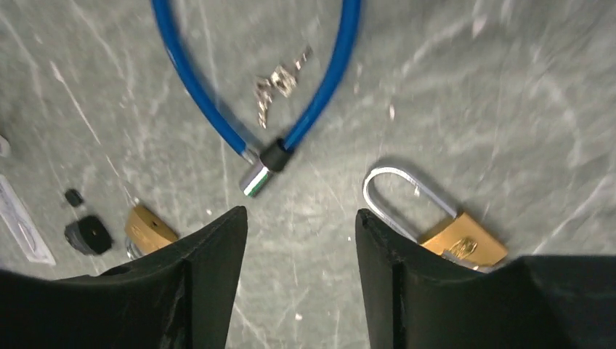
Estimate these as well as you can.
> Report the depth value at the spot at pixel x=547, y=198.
218 mm
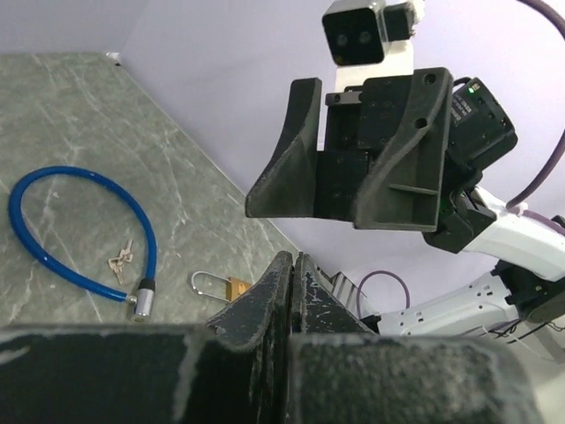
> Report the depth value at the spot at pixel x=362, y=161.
261 mm
